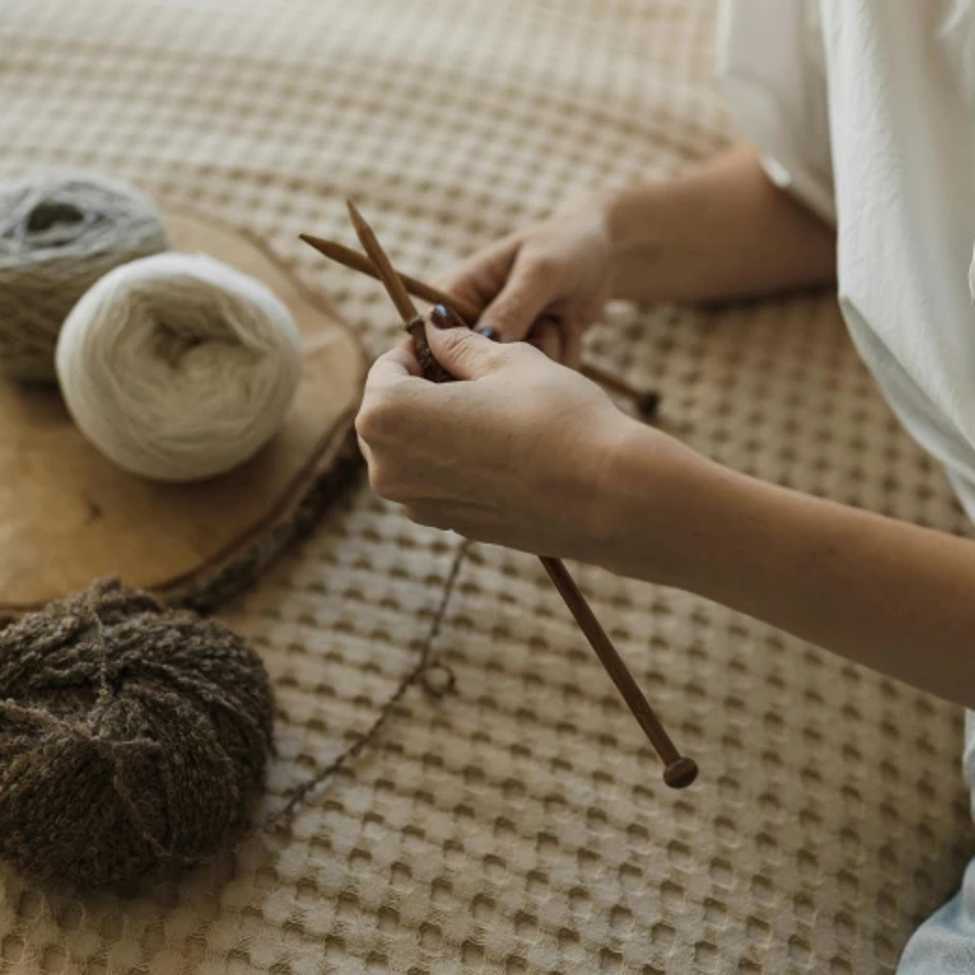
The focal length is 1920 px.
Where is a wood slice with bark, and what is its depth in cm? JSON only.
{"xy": [25, 469], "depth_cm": 81.6}
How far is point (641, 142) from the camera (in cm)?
98.7
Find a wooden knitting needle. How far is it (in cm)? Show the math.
Location: (553, 565)
Endpoints: (346, 206), (682, 783)
Size in the image = √((682 − 346)² + (783 − 206)²) = 668 px
Real size ≈ 23.5 cm
Depth = focal length × real size / size in the image = 1920 × 23.5 / 668 = 67.5 cm
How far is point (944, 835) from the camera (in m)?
0.76
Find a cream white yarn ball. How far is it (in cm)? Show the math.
Location: (178, 367)
Endpoints: (56, 367), (299, 365)
Size in the image = √((299 − 56)² + (367 − 365)²) = 243 px
Real size ≈ 10.0 cm
Depth = focal length × real size / size in the image = 1920 × 10.0 / 243 = 79.0 cm
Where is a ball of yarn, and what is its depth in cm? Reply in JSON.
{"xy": [101, 738], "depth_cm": 67.2}
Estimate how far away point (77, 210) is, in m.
0.84
